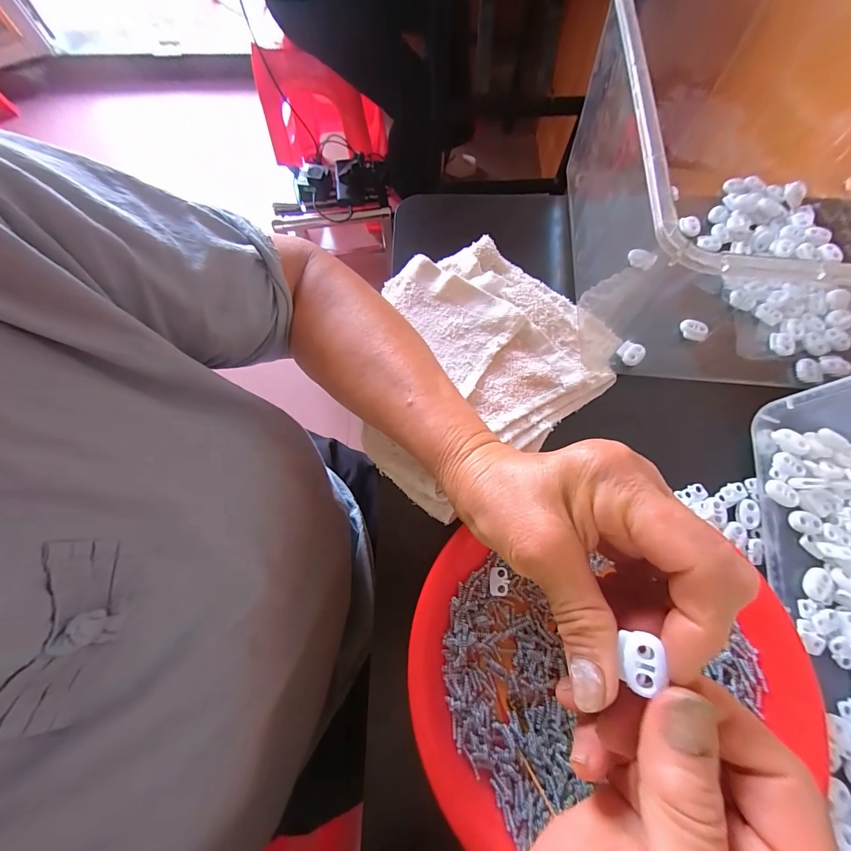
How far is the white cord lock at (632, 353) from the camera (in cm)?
30.7
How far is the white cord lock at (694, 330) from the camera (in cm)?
31.7
